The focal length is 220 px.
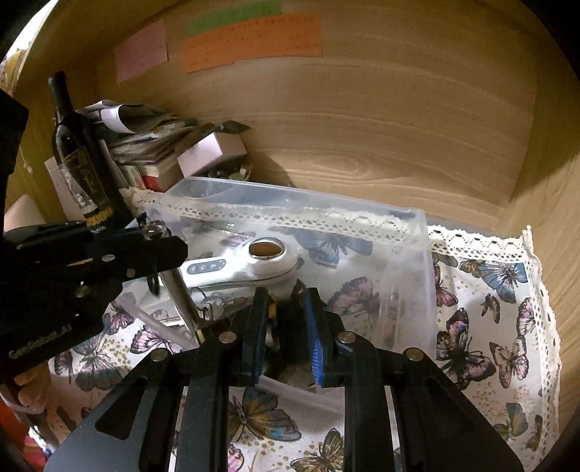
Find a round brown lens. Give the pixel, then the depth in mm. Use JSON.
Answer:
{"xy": [266, 248], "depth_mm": 197}

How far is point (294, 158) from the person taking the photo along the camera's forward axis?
30.9 centimetres

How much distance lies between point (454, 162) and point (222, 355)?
1.097 feet

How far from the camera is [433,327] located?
94mm

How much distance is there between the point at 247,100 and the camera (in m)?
0.266

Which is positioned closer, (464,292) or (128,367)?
(128,367)

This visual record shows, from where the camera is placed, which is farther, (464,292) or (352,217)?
(352,217)

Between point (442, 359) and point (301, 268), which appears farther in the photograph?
point (301, 268)

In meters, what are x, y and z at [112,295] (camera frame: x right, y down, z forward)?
(-0.074, 0.023, 0.073)

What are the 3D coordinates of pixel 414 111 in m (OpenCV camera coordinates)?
(0.161, -0.161, 0.209)

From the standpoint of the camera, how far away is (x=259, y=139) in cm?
30.3

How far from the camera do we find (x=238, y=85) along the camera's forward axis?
0.826 feet

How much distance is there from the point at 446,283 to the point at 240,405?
0.229m

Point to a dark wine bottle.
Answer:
(78, 153)

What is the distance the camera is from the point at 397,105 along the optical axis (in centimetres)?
21.3

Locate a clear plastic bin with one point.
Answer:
[410, 232]

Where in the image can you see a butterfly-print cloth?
(500, 327)

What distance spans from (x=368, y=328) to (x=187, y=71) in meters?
0.404

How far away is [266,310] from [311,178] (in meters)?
0.258

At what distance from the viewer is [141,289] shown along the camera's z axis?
21.0cm

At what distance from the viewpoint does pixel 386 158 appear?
0.873 feet
